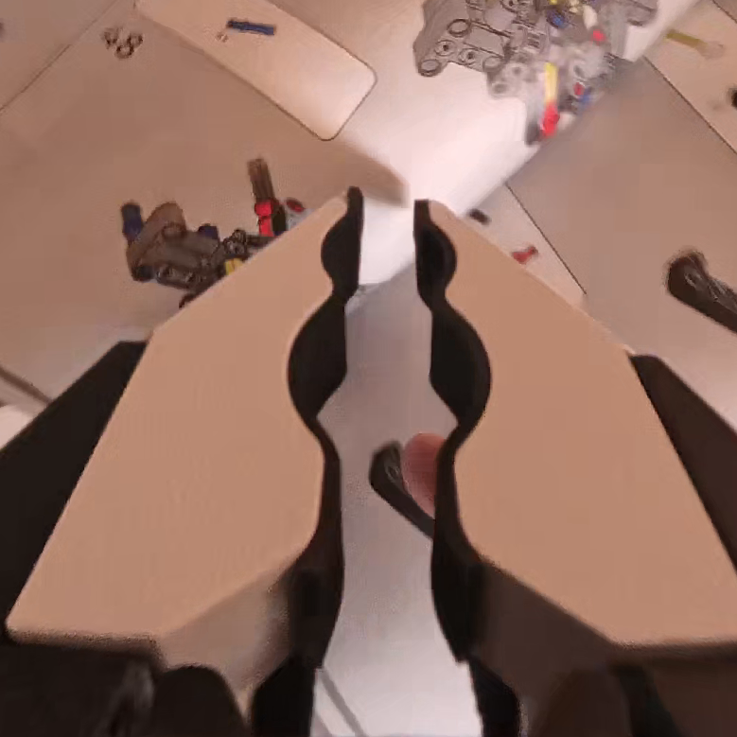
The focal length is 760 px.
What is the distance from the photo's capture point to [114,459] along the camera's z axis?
0.082 meters

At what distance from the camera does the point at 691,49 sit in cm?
16.3

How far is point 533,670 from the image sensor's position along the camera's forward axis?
0.247 ft

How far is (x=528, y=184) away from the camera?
17.4 centimetres

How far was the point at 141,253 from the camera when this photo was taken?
6.60 inches

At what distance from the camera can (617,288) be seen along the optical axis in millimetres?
166

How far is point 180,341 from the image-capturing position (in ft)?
0.319
